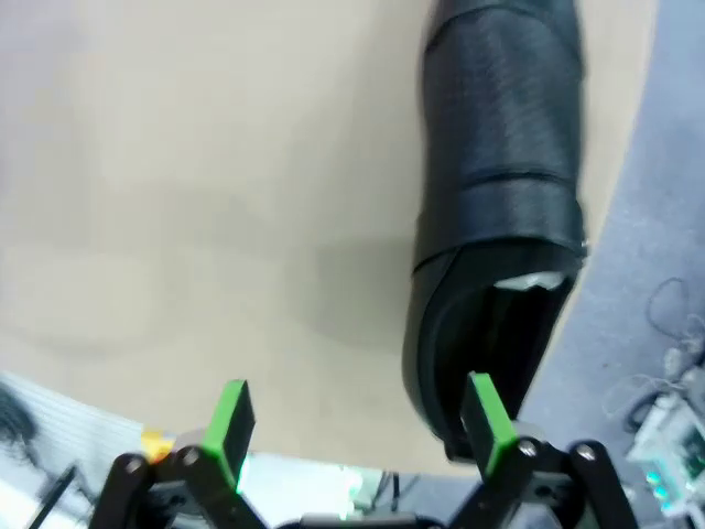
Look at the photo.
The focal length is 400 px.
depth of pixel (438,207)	16 centimeters
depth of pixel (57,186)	23 centimeters
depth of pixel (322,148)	21 centimeters
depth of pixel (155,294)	26 centimeters
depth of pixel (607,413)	151 centimeters
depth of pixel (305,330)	27 centimeters
